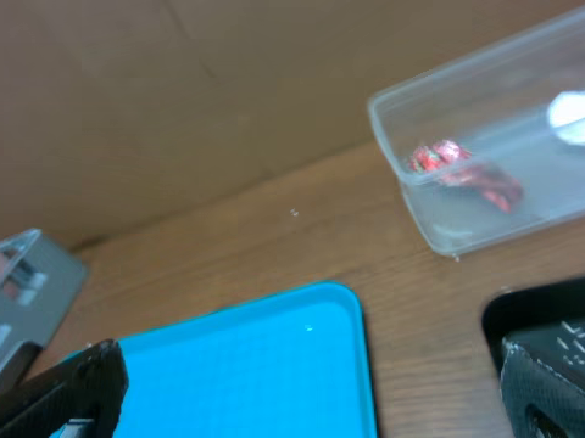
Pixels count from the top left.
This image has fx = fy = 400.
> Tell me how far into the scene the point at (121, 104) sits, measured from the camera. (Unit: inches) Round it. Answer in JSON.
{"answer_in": 23}
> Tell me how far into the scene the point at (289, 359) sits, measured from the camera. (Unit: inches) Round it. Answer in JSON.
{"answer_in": 15}
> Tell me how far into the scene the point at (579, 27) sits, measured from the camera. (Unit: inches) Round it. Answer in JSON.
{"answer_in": 16}
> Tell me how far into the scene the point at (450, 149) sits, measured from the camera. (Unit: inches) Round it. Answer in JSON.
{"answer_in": 18}
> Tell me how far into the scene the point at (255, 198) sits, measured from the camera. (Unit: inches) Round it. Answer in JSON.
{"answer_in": 25}
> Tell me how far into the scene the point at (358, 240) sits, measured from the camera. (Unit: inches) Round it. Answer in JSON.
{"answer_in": 18}
